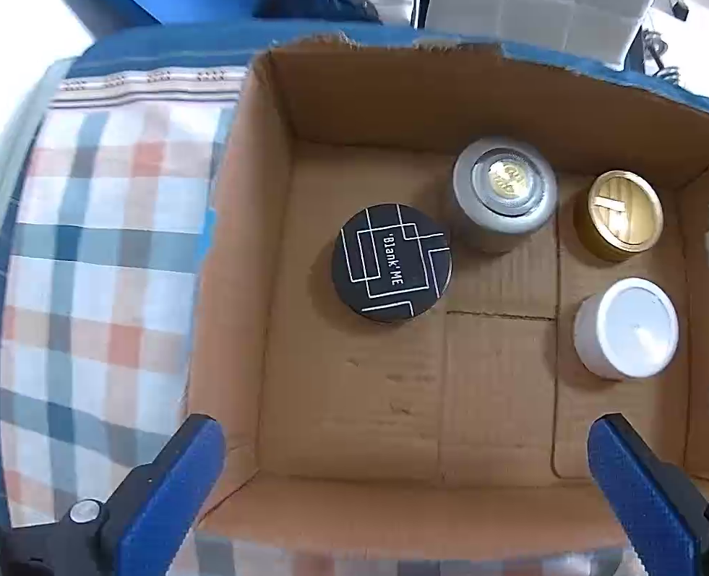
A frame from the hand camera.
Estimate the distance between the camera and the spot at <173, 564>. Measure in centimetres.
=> 26.5 centimetres
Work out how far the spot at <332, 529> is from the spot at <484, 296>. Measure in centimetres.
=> 18.1 centimetres
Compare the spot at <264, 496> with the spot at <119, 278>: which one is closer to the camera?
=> the spot at <264, 496>
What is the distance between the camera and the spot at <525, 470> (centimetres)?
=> 26.6 centimetres
